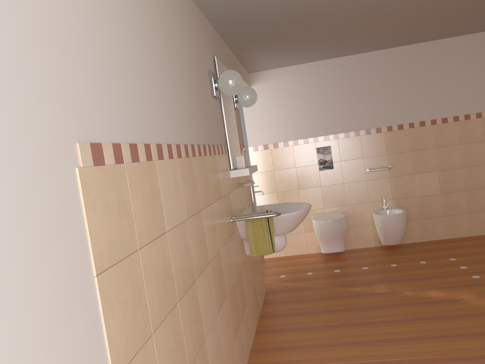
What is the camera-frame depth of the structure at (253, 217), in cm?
281.8
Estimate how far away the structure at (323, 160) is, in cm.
500.9
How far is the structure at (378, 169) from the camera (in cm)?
489.1
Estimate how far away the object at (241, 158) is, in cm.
310.1
